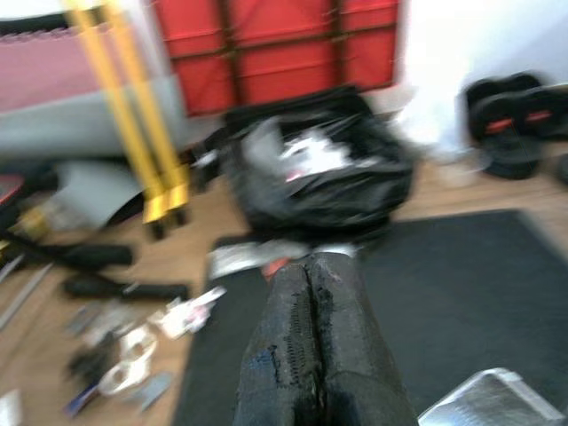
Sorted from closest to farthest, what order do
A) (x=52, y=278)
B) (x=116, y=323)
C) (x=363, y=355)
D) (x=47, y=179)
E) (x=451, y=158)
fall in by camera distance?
(x=363, y=355) → (x=47, y=179) → (x=116, y=323) → (x=52, y=278) → (x=451, y=158)

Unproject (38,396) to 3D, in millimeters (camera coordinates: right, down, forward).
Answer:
(-525, 390, 764)

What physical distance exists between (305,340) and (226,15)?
1.30m

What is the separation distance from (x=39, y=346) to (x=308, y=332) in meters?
1.03

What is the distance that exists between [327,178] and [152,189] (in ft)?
2.02

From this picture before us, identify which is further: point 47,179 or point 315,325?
point 47,179

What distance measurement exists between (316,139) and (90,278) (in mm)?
665

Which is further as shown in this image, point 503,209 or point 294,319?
point 503,209

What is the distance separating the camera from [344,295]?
0.07m

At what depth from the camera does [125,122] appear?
1053 mm

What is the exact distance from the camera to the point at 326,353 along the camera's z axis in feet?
0.21

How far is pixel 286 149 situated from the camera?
1064 mm

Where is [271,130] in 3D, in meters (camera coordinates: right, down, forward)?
(-0.046, -0.229, 1.027)

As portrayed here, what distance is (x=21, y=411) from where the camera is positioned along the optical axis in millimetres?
745

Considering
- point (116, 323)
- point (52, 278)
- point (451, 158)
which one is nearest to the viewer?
point (116, 323)

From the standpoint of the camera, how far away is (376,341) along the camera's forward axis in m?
0.06

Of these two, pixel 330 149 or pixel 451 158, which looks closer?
pixel 330 149

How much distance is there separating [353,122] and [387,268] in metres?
0.42

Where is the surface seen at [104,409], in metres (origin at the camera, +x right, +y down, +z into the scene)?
(-0.367, 0.397, 0.724)

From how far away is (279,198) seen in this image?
0.86m

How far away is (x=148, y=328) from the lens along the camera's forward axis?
86.2 cm

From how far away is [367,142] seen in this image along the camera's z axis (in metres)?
1.02
